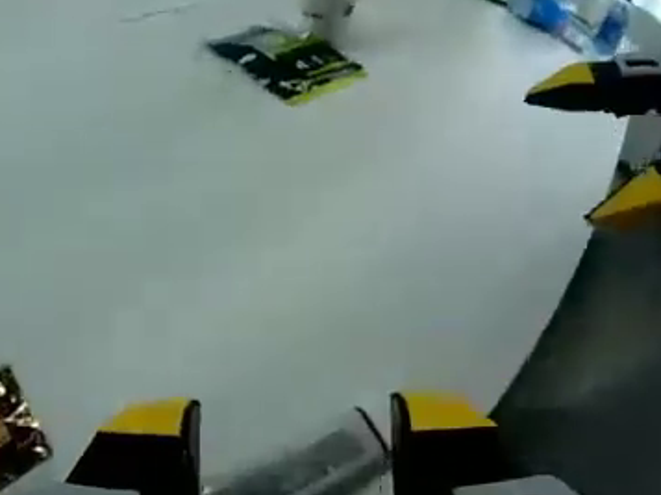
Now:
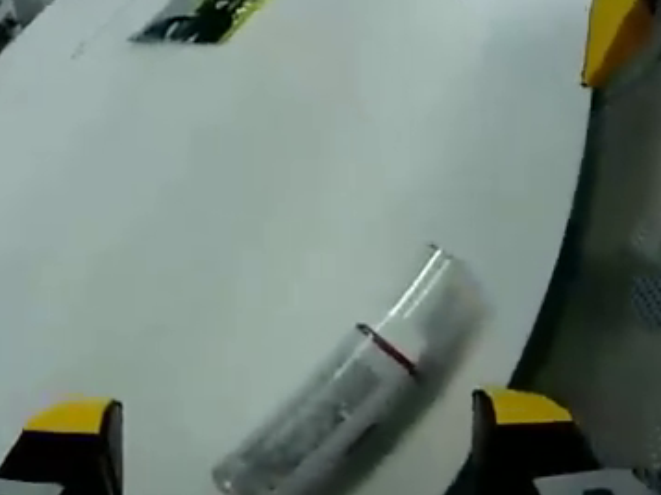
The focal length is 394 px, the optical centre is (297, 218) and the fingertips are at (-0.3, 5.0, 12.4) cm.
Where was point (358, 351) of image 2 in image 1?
[352, 426]
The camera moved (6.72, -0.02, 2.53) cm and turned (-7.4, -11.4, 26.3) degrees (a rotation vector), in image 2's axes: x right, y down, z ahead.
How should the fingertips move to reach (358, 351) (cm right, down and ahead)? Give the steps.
In image 1: (352, 426)
Lens distortion: too large to triangulate
Depth by eye ≈ 12.7 cm
Right of the camera ≈ 2.0 cm
Down from the camera ≈ 4.5 cm
Offset = (right, down, depth) - fingertips = (2.0, 4.5, 12.7) - (-0.3, 5.0, 12.4) = (2.3, -0.5, 0.3) cm
Is that point where the fingertips would close? maybe
